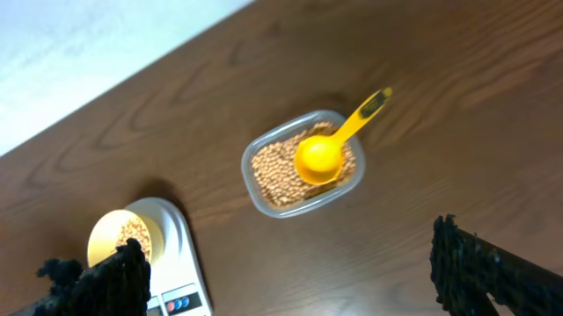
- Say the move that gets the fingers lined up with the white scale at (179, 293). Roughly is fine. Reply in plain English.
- 6 in to the left and 13 in down, then it's aligned.
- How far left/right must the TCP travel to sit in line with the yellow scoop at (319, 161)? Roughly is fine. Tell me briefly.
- 2 in to the right or so.
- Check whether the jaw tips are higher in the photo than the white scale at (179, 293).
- Yes.
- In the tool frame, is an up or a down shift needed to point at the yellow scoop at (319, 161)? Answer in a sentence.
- In the gripper's own frame, the vertical direction toward the yellow scoop at (319, 161) is down.
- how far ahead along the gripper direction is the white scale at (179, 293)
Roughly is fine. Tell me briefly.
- The white scale at (179, 293): 10 in.
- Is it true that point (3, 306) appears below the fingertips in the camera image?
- Yes.
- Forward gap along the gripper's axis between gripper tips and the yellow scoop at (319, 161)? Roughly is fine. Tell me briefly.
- Approximately 11 in.
